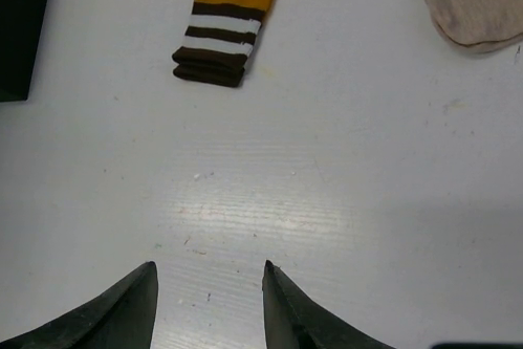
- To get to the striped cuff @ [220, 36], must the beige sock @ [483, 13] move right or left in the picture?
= left
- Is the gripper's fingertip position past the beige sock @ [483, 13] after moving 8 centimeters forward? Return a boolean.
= false
